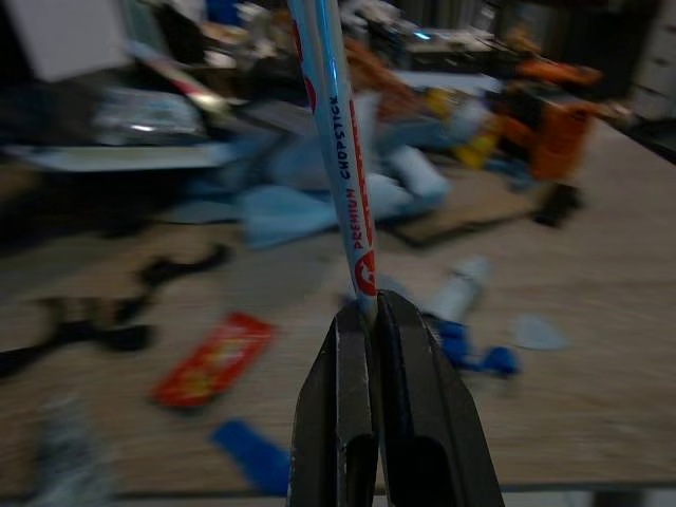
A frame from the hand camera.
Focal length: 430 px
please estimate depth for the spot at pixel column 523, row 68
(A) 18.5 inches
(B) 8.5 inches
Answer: (A)
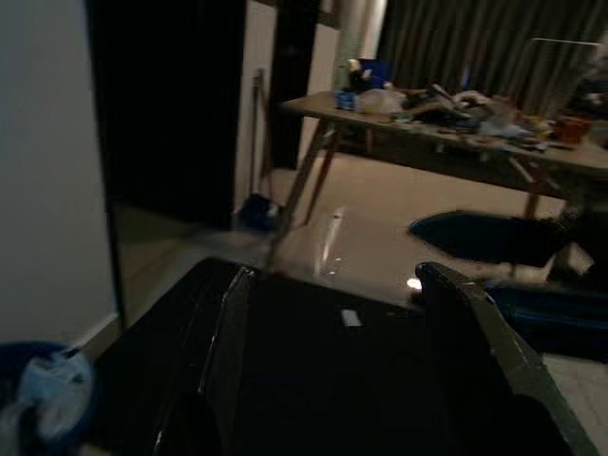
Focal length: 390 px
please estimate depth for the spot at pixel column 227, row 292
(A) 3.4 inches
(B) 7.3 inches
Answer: (A)
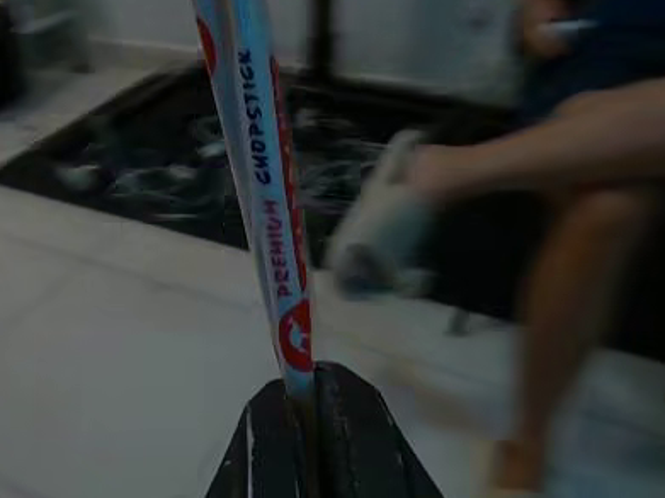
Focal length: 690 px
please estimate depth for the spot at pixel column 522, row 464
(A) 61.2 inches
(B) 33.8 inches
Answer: (B)
